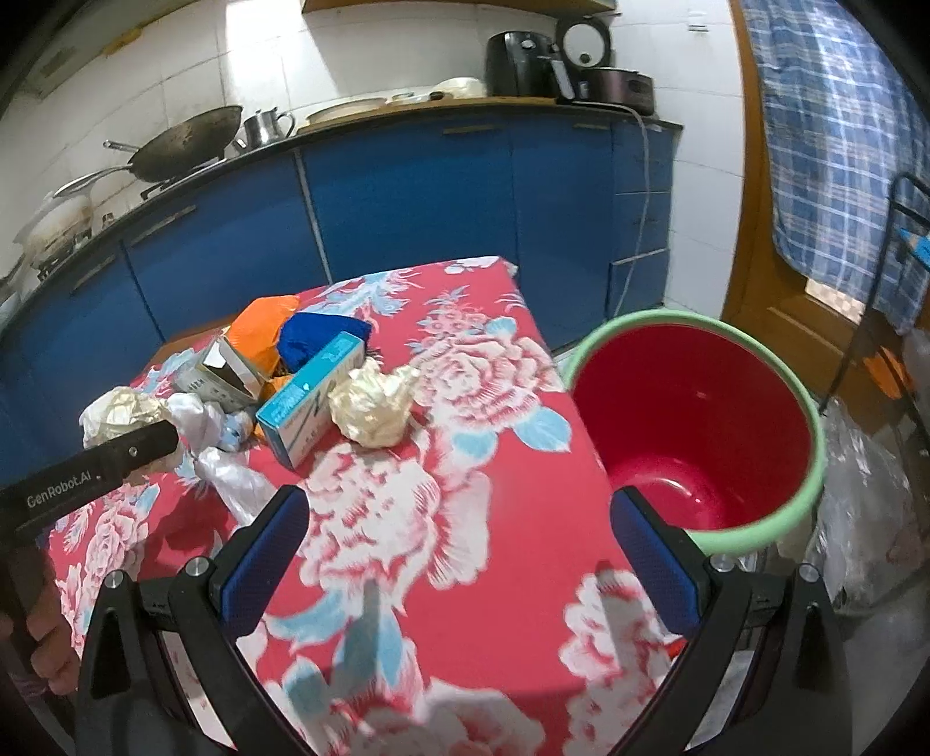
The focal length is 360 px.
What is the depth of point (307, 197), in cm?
56.2
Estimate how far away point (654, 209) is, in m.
1.033
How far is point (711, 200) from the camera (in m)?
0.924
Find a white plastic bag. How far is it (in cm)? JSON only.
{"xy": [226, 459], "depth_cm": 18.9}
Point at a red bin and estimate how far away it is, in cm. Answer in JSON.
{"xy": [697, 431], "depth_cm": 37.3}
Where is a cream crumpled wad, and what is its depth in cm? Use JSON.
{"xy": [375, 405], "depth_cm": 19.0}
